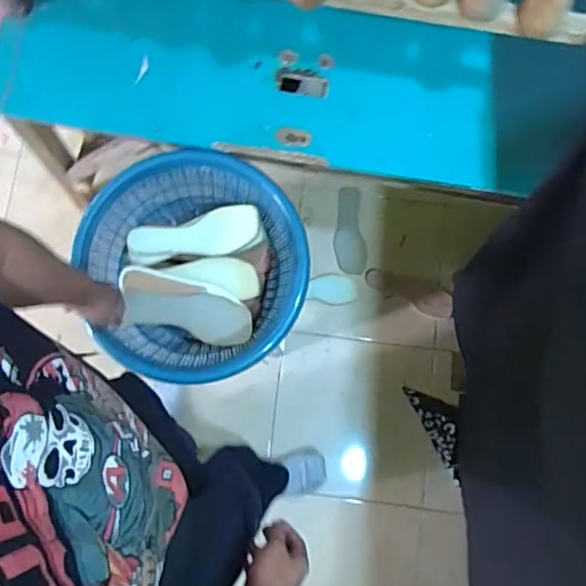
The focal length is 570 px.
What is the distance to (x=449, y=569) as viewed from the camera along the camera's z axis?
4.841 ft

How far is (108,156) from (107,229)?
0.22m

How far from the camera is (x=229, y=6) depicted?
100.7 centimetres

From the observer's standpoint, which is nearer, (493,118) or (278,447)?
(493,118)

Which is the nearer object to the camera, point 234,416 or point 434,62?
point 434,62

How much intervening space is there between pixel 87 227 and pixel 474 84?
73.2cm

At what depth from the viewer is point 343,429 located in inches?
59.59

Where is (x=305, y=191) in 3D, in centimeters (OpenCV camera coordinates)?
(3.7, -29.0, 161.1)

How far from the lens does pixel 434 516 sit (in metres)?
1.50

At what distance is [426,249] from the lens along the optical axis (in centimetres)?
170.7

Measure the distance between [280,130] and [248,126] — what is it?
0.188 feet

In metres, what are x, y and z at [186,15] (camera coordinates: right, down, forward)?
(-0.194, -0.505, 1.007)

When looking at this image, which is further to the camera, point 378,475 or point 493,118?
point 378,475

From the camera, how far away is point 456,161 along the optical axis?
968 mm

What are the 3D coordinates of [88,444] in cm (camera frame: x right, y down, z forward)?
(-13.7, 10.1, 38.1)

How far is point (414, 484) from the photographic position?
1486 millimetres

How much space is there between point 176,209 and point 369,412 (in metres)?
0.77

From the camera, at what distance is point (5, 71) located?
3.260ft

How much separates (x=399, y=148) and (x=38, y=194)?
1161 millimetres

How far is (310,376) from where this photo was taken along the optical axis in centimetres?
155.3

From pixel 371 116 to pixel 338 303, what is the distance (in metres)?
0.67
